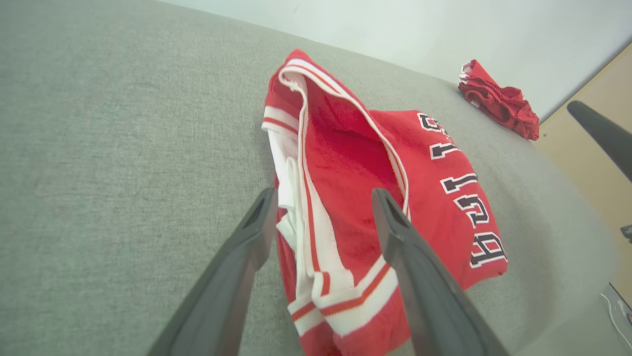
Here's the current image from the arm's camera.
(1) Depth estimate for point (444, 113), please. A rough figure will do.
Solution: 37cm
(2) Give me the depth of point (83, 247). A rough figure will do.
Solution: 11cm
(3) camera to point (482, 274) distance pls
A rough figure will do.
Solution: 19cm
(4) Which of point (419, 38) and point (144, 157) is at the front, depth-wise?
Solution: Point (144, 157)
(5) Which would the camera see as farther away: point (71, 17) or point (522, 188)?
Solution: Point (522, 188)
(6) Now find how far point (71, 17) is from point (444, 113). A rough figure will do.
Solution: 46cm
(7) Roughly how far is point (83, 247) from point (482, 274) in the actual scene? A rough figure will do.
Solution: 27cm
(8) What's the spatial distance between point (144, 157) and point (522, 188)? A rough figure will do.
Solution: 43cm
